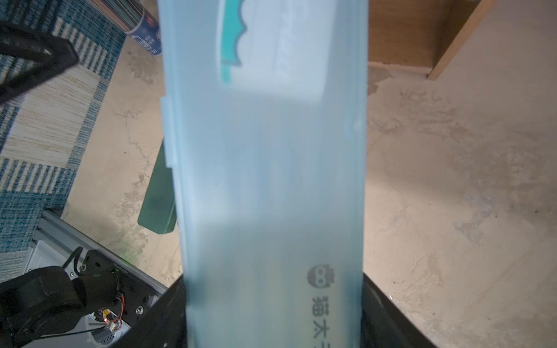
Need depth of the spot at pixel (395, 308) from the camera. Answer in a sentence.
The spot at pixel (395, 308) appears at a camera distance of 7 centimeters.
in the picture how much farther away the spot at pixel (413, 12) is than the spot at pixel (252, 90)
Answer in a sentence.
The spot at pixel (413, 12) sits deeper in the scene than the spot at pixel (252, 90), by 23 centimeters.
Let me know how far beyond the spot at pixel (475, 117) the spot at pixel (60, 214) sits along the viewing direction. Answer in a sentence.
The range offset of the spot at pixel (60, 214) beyond the spot at pixel (475, 117) is 24 centimeters.
